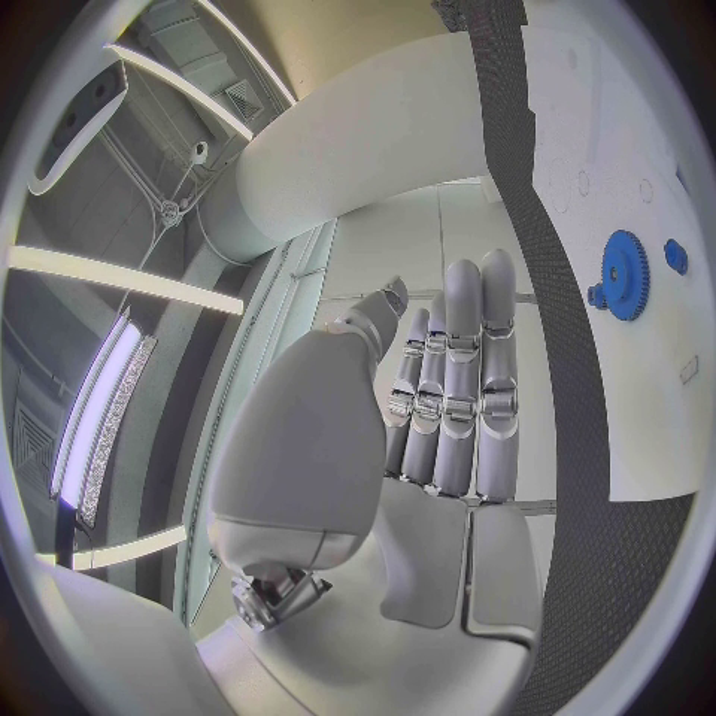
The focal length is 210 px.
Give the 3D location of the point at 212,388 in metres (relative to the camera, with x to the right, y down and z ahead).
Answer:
(-1.183, 0.180, 1.364)

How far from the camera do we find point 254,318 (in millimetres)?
1687

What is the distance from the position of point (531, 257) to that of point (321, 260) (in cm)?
185.5

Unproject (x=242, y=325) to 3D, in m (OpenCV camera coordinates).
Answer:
(-1.004, -0.232, 1.542)

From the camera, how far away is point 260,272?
171.3cm

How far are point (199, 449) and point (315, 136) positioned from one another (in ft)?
5.959

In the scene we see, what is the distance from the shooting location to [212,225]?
126.8 centimetres

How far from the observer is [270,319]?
181.8cm

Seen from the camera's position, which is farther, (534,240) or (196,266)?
(196,266)

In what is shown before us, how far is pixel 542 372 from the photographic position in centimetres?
73.8

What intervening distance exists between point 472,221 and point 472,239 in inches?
5.39

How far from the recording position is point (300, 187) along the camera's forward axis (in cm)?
103.6

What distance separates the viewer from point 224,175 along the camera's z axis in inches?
42.50

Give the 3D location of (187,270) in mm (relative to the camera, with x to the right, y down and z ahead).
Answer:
(-1387, -570, 1215)

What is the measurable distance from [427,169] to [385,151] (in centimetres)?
21.8

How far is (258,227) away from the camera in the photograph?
130.2 centimetres

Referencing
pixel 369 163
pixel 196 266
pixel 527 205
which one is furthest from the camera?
pixel 196 266

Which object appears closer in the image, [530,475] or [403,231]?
[530,475]

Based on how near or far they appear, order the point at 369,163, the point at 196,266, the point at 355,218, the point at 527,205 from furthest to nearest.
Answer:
1. the point at 355,218
2. the point at 196,266
3. the point at 369,163
4. the point at 527,205

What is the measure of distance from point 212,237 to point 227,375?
949 millimetres

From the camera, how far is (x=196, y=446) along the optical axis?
122.3 cm

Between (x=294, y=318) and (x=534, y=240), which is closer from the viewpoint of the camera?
(x=534, y=240)

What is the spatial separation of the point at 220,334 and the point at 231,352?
32.4 centimetres
